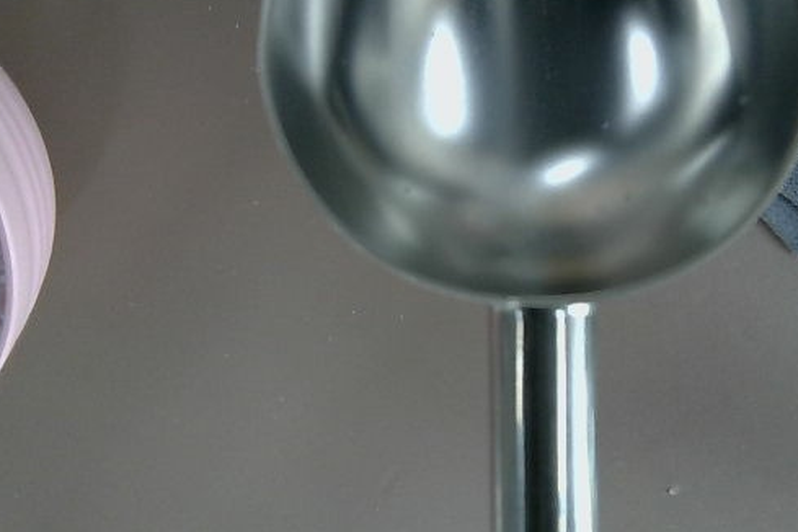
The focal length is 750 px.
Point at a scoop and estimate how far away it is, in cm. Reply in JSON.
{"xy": [536, 53], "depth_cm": 13.1}
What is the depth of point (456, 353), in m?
0.37
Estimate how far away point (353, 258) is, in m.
0.35
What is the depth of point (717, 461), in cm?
39.6
